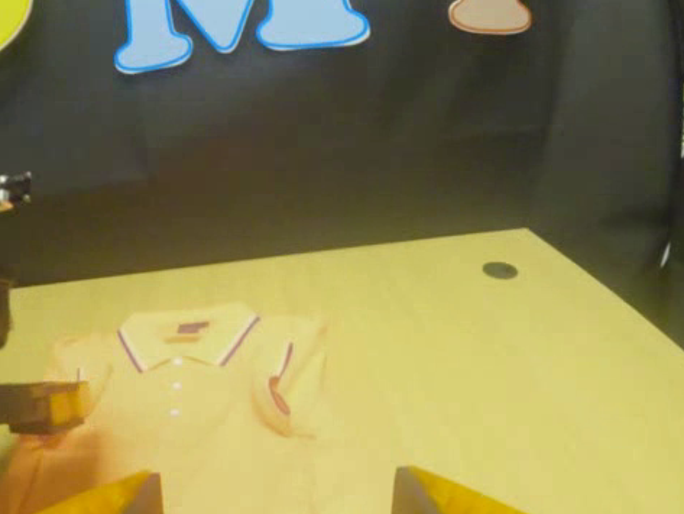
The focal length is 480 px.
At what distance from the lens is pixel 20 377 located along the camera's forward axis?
45.0cm

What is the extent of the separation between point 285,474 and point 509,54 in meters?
0.712

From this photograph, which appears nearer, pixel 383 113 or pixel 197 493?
pixel 197 493

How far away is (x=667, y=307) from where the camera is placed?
2.457 ft

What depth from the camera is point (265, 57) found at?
0.577m

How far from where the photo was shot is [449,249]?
759 mm

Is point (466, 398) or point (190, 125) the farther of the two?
point (190, 125)

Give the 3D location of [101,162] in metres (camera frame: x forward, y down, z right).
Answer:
(0.602, -0.165, -0.348)

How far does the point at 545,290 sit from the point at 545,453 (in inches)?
12.63

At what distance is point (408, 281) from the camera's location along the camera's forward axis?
664mm

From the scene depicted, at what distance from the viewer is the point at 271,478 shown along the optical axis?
0.347 m

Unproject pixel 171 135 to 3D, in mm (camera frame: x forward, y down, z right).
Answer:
(607, -201, -237)

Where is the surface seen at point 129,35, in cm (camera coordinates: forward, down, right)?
(52.3, -35.8, -27.9)

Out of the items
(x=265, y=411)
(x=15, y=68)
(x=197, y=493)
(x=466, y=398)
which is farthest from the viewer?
(x=15, y=68)

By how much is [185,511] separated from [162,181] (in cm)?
51.3

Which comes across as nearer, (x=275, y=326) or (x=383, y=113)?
(x=275, y=326)

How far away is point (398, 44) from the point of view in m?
0.600

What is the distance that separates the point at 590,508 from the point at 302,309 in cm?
44.2

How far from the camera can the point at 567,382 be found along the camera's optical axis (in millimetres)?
450

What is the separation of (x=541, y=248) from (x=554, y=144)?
20.5 cm

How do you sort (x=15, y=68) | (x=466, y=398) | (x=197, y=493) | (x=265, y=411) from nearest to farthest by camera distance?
(x=197, y=493)
(x=265, y=411)
(x=466, y=398)
(x=15, y=68)

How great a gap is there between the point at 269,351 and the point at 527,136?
574 mm

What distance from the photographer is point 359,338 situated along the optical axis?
54.3cm
